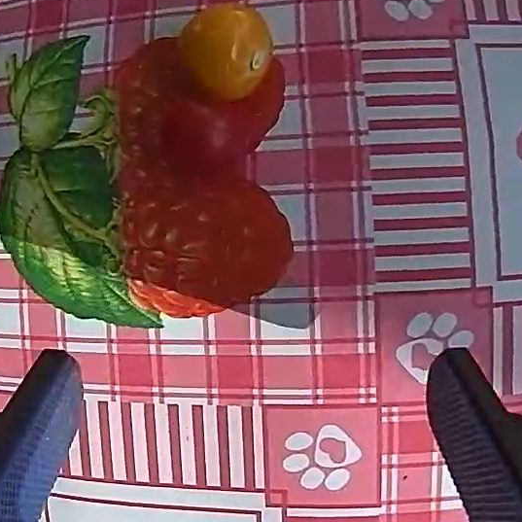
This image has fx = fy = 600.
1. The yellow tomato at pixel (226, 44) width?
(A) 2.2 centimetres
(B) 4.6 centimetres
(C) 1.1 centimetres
(A) 2.2 centimetres
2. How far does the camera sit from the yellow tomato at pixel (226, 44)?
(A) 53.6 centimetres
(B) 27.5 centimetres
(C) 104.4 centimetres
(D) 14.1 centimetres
(D) 14.1 centimetres
